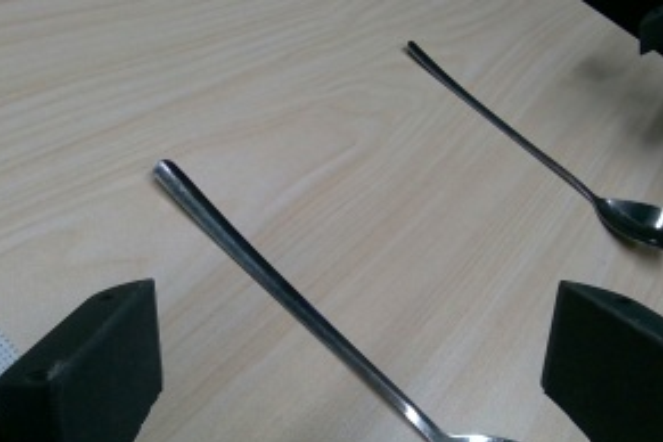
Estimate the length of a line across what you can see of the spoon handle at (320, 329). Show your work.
Real size: about 13.1 cm
Edges: (157, 166), (431, 440)
Size in pixels = sqrt((431 - 157)^2 + (440 - 166)^2) = 387 px
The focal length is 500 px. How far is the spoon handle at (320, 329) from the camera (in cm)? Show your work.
Depth = focal length * real size / size in pixels = 500 * 13.1 / 387 = 16.9 cm
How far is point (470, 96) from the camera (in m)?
0.276
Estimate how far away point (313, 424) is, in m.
0.146
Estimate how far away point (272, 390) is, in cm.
14.8
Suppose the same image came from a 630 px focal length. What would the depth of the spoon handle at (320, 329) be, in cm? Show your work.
Depth = focal length * real size / size in pixels = 630 * 13.1 / 387 = 21.3 cm
